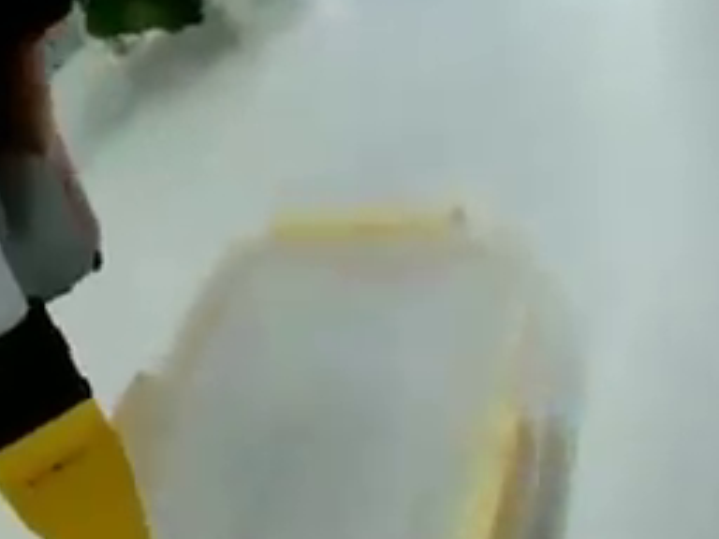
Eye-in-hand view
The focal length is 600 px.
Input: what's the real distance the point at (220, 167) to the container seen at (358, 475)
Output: 27.0 cm
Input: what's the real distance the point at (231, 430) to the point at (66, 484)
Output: 14.3 cm
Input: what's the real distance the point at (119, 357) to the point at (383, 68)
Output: 26.0 cm
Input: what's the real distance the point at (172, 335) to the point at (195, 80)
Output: 36.1 cm
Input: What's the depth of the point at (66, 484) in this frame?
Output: 9.8 cm
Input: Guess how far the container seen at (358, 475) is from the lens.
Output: 20.0 cm
